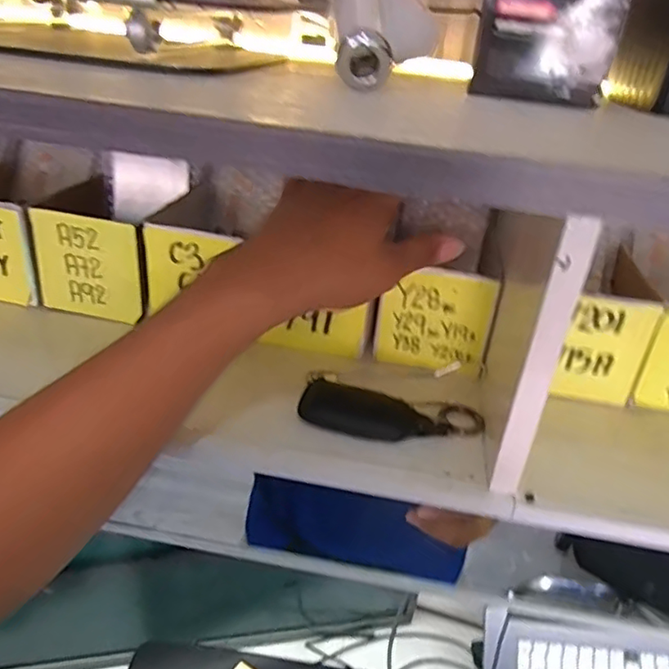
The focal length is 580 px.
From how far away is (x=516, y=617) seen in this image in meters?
0.706

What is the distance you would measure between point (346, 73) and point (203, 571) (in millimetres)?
639

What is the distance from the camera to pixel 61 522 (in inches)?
12.19

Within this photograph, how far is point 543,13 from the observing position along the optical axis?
13.11 inches

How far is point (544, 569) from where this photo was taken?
6.025ft

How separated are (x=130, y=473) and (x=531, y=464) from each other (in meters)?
0.325

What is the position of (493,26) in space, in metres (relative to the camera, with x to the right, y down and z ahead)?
(0.097, -0.187, 0.344)

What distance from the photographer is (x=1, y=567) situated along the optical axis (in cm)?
29.9

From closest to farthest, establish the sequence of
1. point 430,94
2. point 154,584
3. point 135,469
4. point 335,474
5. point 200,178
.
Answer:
point 135,469 < point 335,474 < point 430,94 < point 200,178 < point 154,584

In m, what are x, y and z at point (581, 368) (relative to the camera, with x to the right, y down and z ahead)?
(0.197, 0.027, 0.453)

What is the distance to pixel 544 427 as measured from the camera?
1.568 feet

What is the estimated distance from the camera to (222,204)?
0.592m

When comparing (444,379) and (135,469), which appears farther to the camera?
(444,379)

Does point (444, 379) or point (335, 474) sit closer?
point (335, 474)

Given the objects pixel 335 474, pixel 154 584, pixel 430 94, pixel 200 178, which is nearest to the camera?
pixel 335 474

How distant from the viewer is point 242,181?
1.961ft

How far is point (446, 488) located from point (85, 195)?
422 millimetres

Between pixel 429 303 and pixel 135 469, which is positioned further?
pixel 429 303

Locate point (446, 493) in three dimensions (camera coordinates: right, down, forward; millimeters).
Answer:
(74, 104, 378)

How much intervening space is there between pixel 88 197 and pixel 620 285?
0.505 m

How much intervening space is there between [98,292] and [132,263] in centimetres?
4.5

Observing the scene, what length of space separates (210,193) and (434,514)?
14.98 inches

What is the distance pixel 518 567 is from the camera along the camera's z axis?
72.87 inches
